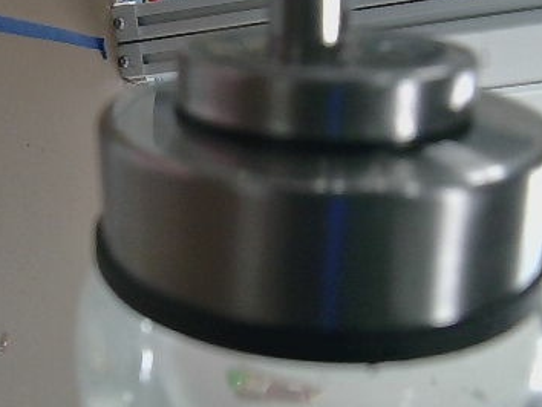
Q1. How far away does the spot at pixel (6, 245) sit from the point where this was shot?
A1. 39.8 centimetres, roughly.

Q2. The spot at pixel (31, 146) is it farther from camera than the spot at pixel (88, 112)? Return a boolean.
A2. False

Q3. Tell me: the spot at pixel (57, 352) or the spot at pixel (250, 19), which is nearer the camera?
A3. That would be the spot at pixel (57, 352).

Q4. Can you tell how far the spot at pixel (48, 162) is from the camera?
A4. 46.5 centimetres.

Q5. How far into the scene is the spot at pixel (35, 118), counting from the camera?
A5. It's about 45.3 centimetres away.

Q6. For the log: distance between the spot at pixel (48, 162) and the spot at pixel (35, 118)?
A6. Somewhere around 3.1 centimetres.

